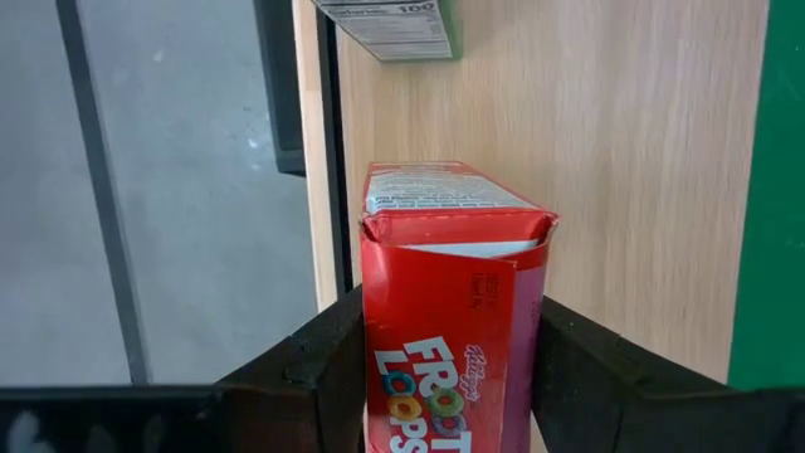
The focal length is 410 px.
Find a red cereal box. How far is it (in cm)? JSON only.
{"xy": [454, 233], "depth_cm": 7.4}
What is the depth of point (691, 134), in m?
0.186
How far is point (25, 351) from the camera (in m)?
1.437
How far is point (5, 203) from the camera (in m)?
1.320
